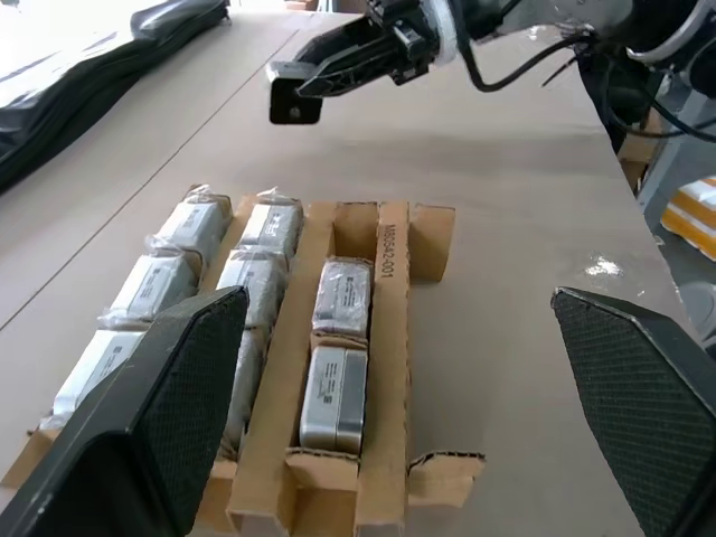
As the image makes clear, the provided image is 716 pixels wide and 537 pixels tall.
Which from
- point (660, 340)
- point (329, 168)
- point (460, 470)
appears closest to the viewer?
point (660, 340)

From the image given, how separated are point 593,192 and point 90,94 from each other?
467mm

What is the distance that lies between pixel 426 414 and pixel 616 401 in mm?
140

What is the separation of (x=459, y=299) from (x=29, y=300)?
25.5 cm

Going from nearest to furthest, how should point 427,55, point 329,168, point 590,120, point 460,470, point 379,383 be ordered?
point 460,470 < point 379,383 < point 427,55 < point 329,168 < point 590,120

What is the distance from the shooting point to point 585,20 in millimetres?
306

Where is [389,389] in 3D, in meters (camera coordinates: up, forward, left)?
(-0.048, 0.176, -0.012)

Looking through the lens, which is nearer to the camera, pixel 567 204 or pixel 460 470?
pixel 460 470

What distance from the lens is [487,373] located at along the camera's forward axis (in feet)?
0.738

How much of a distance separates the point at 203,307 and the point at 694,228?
1652mm

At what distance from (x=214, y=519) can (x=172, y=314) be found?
0.118m

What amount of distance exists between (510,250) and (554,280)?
35 millimetres

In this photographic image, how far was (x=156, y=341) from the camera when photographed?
0.233 feet

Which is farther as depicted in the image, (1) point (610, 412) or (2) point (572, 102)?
(2) point (572, 102)

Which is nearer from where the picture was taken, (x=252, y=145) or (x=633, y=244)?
(x=633, y=244)

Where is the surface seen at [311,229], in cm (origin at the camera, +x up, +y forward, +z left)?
(2.3, 24.9, 2.7)

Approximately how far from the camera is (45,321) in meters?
0.244

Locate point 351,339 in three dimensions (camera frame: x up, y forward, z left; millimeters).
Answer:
(-28, 179, 3)

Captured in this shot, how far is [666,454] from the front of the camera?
0.065 m

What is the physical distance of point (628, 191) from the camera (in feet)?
1.122

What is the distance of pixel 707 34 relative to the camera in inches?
12.09

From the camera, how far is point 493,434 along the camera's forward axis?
201 millimetres

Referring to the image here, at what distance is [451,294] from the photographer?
0.866 feet
